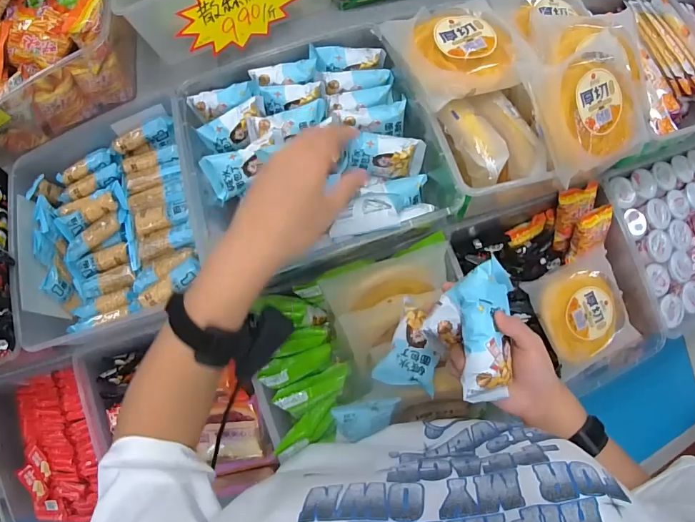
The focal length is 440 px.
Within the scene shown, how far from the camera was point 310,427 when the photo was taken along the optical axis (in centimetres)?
54.9

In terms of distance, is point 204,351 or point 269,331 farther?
point 269,331

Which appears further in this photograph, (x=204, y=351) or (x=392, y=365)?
(x=392, y=365)

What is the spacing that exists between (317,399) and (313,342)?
7.7 centimetres

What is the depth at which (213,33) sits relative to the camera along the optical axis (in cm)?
47.5

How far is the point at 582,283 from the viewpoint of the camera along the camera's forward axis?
1.931ft

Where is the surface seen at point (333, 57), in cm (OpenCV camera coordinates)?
(-1.9, -27.4, 54.9)

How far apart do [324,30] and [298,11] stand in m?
0.050

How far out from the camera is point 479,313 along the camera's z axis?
375 millimetres

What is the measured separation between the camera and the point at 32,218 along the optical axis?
534 mm

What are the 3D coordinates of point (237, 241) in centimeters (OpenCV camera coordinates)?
(-8.3, -1.4, 32.2)

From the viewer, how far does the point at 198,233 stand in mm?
509

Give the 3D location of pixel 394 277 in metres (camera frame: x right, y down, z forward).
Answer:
(0.057, 0.020, 0.531)

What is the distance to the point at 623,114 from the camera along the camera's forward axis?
0.443 m

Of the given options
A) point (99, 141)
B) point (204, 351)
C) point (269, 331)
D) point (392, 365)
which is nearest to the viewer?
point (204, 351)

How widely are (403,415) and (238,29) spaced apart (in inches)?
20.52

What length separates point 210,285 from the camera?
1.065ft

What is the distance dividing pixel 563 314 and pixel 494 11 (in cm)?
44.4

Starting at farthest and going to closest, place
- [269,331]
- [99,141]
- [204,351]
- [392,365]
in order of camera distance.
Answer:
[99,141]
[392,365]
[269,331]
[204,351]

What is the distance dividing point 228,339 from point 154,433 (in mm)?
121

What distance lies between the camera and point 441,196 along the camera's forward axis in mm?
579

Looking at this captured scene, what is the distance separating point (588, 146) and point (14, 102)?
71.2 centimetres
